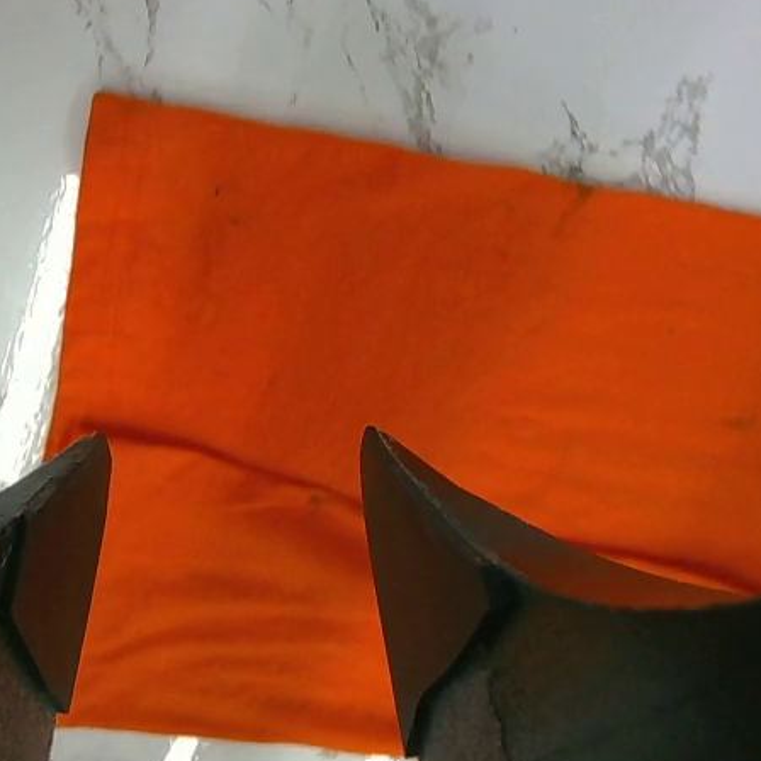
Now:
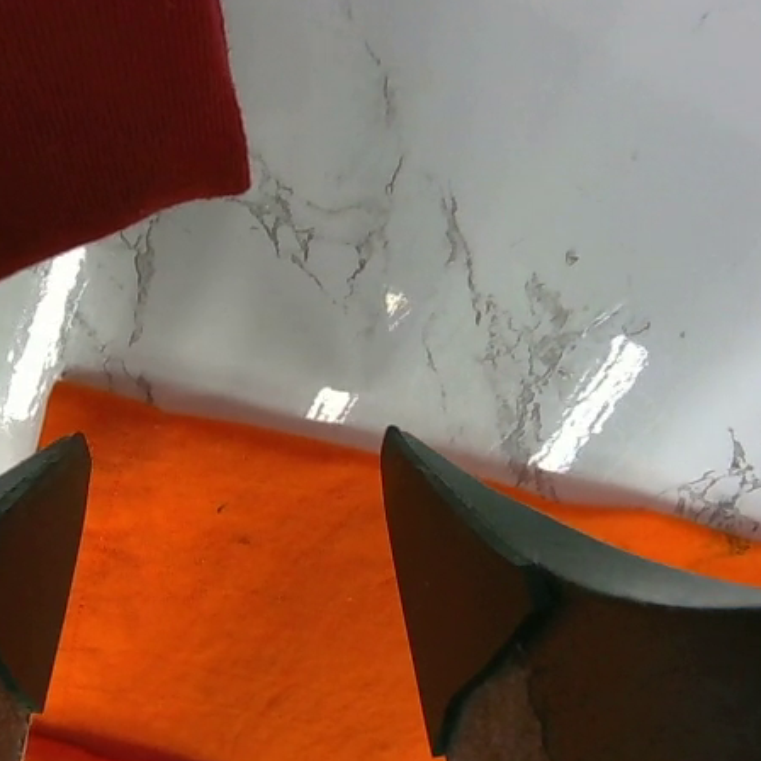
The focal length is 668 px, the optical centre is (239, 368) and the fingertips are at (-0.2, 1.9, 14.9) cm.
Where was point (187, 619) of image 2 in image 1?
[199, 302]
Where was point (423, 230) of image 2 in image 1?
out of view
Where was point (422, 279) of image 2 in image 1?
out of view
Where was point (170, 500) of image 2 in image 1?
[181, 187]
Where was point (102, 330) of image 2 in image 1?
[126, 54]
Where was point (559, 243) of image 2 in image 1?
out of view
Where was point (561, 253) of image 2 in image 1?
out of view
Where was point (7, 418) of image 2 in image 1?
[61, 131]
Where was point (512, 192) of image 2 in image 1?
out of view
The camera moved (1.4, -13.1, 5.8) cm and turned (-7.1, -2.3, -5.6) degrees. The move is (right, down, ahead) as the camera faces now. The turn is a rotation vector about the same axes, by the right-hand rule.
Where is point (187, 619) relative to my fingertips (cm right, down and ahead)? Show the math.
Match in image 1: (199, 302)
Lens distortion: small
With the camera's turn undone = (199, 302) rotated by (7.1, 2.3, 5.6) degrees = (236, 215)
Parallax in y = 215 - 619 = -404 px
Pixels from centre = 215 - 368 = -153 px
Depth = (focal length * move down - pixels from centre * move ahead) / parallax = (668 * (-13.1) - (-153) * 5.8) / (-404) = (-8750.8 - (-887.4)) / (-404) = -7863.4 / (-404) = 19.5 cm
Right of the camera = (x - centre x) * depth / focal length = (187 - 239) * 19.5 / 668 = -1.5 cm
Down from the camera = (y - centre y) * depth / focal length = (619 - 368) * 19.5 / 668 = 7.3 cm
Offset = (right, down, depth) - fingertips = (-1.5, 7.3, 19.5) - (-0.2, 1.9, 14.9) = (-1.3, 5.4, 4.6) cm
Would closing now pinch that exact spot? no
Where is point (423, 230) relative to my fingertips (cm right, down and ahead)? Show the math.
Match in image 1: out of view, so can't triangulate
Depth by eye ~ 14.8 cm
Right of the camera = (x - centre x) * depth / focal length = (423 - 239) * 14.8 / 668 = 4.1 cm
Down from the camera = (y - centre y) * depth / focal length = (230 - 368) * 14.8 / 668 = -3.1 cm
Offset = (right, down, depth) - fingertips = (4.1, -3.1, 14.8) - (-0.2, 1.9, 14.9) = (4.3, -5.0, -0.1) cm
Would closing now pinch that exact spot? no
